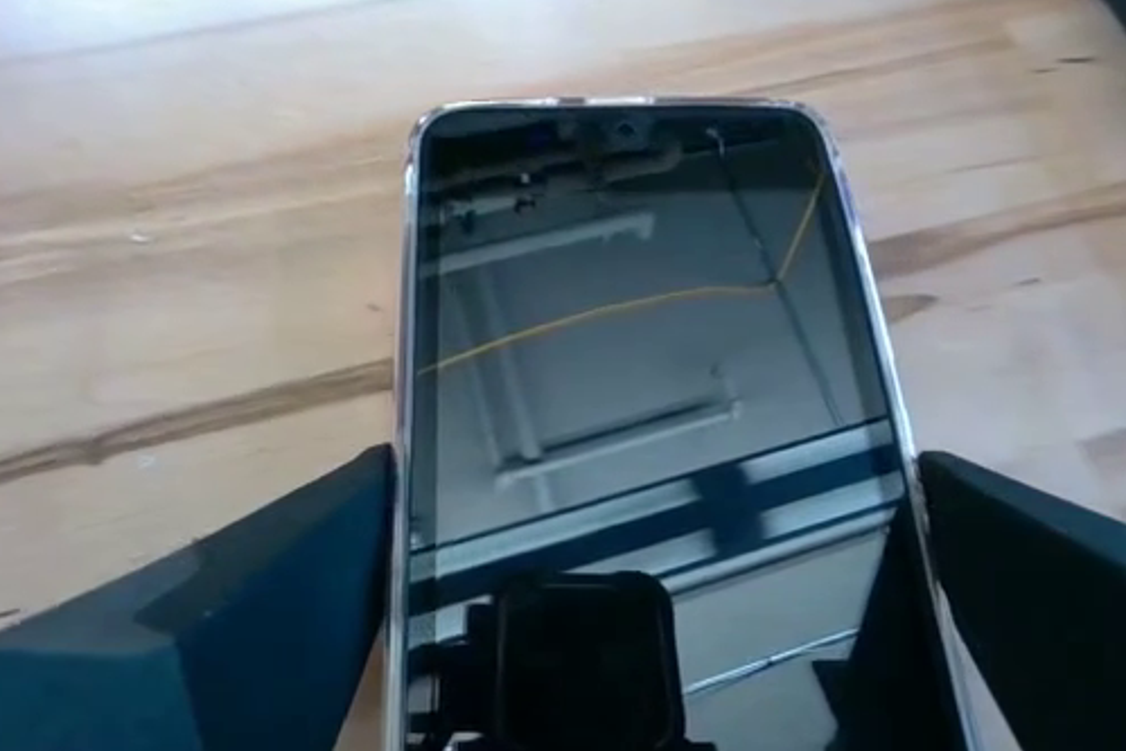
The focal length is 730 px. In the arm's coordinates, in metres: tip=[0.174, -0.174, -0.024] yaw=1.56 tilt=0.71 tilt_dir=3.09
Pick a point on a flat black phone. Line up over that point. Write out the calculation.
Flat black phone: at (632, 343)
Spot straight below the gripper: (666, 486)
Error right in the picture ~ -0.005 m
Error up in the picture ~ 0.023 m
Picture right, in the arm's axes = (cos(yaw), sin(yaw)) = (cos(1.56), sin(1.56)) = (0.011, 1.000)
Picture up, in the arm's axes = (-sin(yaw), cos(yaw)) = (-1.000, 0.011)
Move = error right * picture right + error up * picture up = -0.005 * (0.011, 1.000) + 0.023 * (-1.000, 0.011) = (-0.023, -0.005) m
Goal = tip + move = (0.174, -0.174) + (-0.023, -0.005) = (0.151, -0.179) m
Length of the move = sqrt((-0.023)**2 + (-0.005)**2) = 0.024 m
Lined up to begin with (within 0.02 m)? 0.024 >= 0.02, so no
